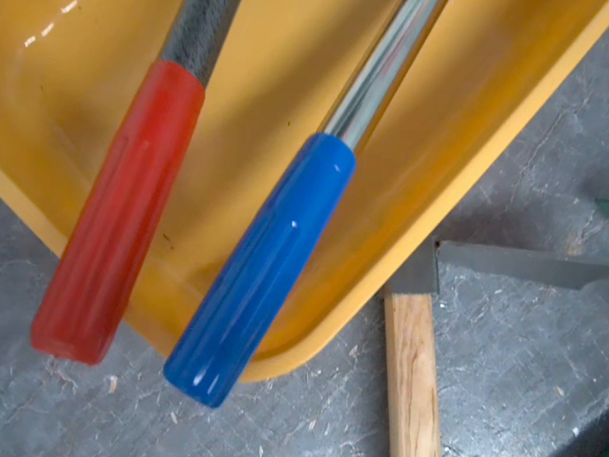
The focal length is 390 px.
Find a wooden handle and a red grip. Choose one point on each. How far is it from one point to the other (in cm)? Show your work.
Wooden handle: at (411, 342), depth ~ 20.4 cm
Red grip: at (87, 295), depth ~ 13.2 cm
Gap in the image plane ~ 13.4 cm
Depth gap = 20.4 - 13.2 = 7.2 cm
Total distance = sqrt(gap in the image plane**2 + depth gap**2) = sqrt(13.4**2 + 7.2**2) = 15.2 cm
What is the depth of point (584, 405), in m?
0.241
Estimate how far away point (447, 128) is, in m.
0.238
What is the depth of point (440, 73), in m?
0.244
